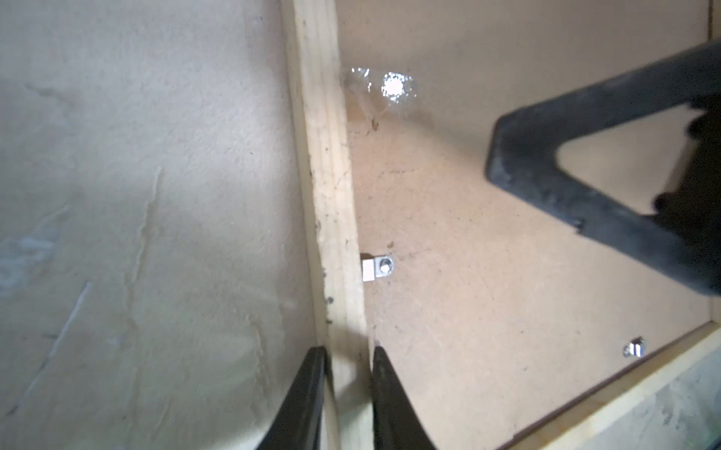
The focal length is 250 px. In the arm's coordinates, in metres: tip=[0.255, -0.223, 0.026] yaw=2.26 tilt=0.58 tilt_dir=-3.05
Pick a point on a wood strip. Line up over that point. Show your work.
Wood strip: pixel (574, 427)
Going straight down, the gripper lands at: (345, 363)
Gap right in the image ≈ 0.146 m
Gap up in the image ≈ -0.065 m
Image right, in the arm's axes = (cos(yaw), sin(yaw)) = (cos(2.26), sin(2.26)) = (-0.636, 0.772)
Image up, in the arm's axes = (-sin(yaw), cos(yaw)) = (-0.772, -0.636)
Move = gap right × image right + gap up × image up = 0.146 × (-0.636, 0.772) + (-0.065) × (-0.772, -0.636) = (-0.043, 0.154) m
Target = tip + move = (0.255, -0.223) + (-0.043, 0.154) = (0.212, -0.069) m
Distance to move = √((-0.043)² + 0.154²) = 0.160 m
Lined up before the move (within 0.02 m)? 0.160 ≥ 0.02, so no
